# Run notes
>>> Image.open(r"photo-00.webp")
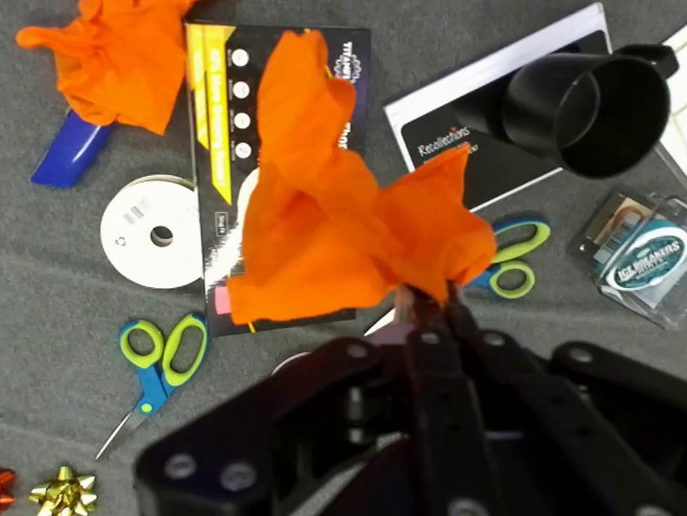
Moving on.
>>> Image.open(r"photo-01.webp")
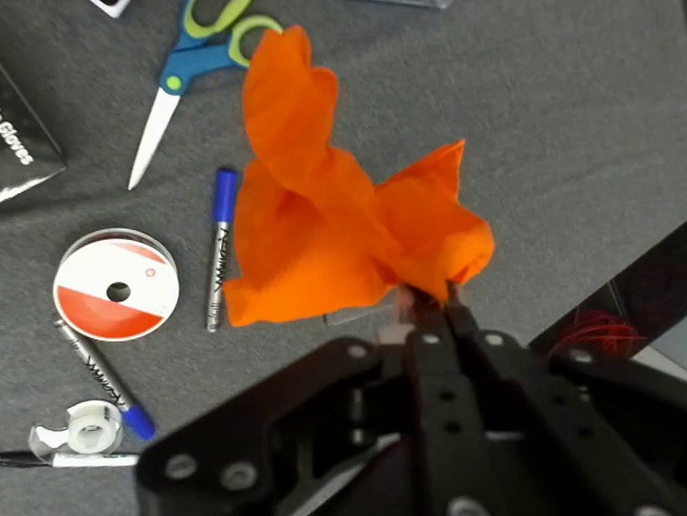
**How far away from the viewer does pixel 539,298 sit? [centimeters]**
I'd say 65.8 centimetres.

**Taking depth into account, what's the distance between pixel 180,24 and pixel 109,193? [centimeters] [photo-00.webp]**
About 15.5 centimetres, straight-line.

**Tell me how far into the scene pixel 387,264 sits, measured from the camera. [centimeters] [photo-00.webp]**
Looks like 15.6 centimetres.

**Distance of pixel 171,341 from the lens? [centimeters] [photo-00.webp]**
It's 51.8 centimetres away.

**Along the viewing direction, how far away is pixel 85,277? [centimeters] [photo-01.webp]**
The depth is 43.3 centimetres.

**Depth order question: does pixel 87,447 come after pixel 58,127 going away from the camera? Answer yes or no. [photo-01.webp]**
Yes.

